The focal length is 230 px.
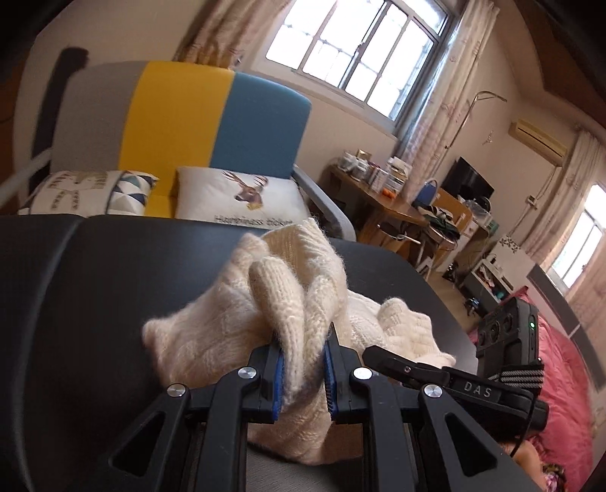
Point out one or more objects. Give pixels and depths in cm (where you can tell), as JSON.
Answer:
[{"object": "sofa", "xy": [182, 117], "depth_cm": 66.1}, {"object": "sweater", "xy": [265, 303], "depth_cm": 10.7}, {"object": "pink bedspread", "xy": [561, 382]}]

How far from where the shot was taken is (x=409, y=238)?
4.099 ft

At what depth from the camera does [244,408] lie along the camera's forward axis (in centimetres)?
6.5

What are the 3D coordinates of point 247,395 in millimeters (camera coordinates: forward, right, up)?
(71, -19, -45)

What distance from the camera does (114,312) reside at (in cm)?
22.9

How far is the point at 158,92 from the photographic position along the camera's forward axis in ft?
1.826

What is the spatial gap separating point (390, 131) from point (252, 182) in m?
1.221

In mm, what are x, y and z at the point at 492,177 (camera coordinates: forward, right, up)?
(1974, 2324, 1070)

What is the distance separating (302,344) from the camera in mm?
99

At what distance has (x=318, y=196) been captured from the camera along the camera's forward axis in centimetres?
85.8

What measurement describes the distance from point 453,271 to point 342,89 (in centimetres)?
210.0

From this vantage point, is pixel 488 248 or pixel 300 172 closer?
pixel 300 172

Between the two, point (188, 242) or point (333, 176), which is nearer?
point (188, 242)

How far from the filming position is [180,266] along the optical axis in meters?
0.341

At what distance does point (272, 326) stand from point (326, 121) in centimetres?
137.9

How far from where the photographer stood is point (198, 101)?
655 mm

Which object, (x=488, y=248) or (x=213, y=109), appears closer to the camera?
(x=213, y=109)

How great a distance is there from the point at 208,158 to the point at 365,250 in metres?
0.689
